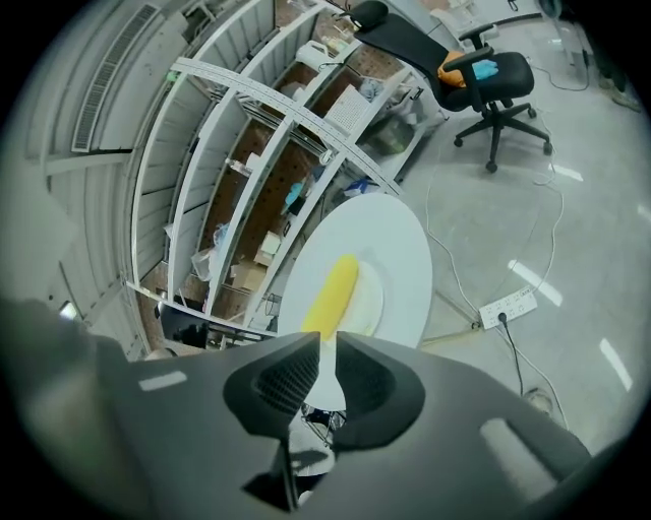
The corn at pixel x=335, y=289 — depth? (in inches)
Looks like 8.9 in.
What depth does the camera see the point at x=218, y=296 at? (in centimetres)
Close to 183.7 cm.
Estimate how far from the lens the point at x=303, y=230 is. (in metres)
Estimated at 1.639 m.
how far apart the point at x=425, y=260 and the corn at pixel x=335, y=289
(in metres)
About 0.130 m, straight-line.
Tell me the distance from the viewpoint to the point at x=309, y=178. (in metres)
It's about 1.142 m away.
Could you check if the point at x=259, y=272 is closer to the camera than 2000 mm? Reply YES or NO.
YES
